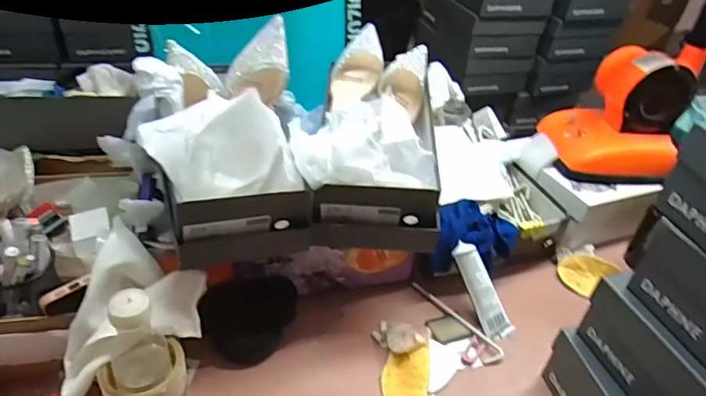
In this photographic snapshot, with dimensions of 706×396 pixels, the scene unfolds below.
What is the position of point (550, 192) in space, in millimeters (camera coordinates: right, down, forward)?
(344, -10, 856)

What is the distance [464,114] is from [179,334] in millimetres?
728

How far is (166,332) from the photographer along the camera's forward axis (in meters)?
0.57

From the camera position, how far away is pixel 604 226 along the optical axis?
0.90 metres

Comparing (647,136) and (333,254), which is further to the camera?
(647,136)

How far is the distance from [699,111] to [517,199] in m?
0.50

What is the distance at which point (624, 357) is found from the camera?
0.54m

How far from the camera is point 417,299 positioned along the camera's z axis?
75.8cm

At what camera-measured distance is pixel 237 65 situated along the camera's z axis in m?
0.65

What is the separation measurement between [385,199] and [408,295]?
22.1 cm

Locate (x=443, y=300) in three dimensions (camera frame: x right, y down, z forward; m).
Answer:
(0.140, 0.160, 0.766)

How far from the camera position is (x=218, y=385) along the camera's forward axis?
0.63 meters

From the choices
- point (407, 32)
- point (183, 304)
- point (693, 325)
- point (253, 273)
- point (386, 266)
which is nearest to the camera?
point (693, 325)

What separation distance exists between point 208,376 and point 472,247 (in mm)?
404

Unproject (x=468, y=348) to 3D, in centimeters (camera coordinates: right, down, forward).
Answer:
(16.2, 21.2, 69.3)

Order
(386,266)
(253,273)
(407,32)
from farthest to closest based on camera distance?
(407,32)
(386,266)
(253,273)

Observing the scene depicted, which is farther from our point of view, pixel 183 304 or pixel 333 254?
pixel 333 254

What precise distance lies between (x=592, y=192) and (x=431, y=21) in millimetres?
624

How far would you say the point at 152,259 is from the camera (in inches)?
24.24

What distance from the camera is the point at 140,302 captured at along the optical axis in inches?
19.36

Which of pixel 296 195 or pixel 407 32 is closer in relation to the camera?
pixel 296 195

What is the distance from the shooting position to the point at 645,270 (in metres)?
0.52

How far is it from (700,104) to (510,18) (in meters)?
0.45
